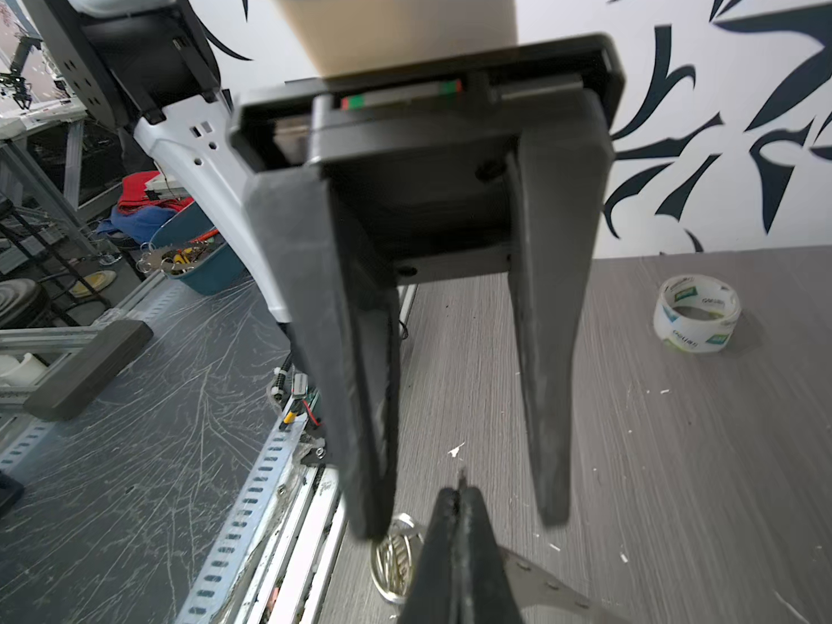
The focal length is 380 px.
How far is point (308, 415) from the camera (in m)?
0.439
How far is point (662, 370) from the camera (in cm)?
45.0
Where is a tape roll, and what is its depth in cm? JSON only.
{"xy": [695, 333], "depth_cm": 44.5}
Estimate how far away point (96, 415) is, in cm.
52.4
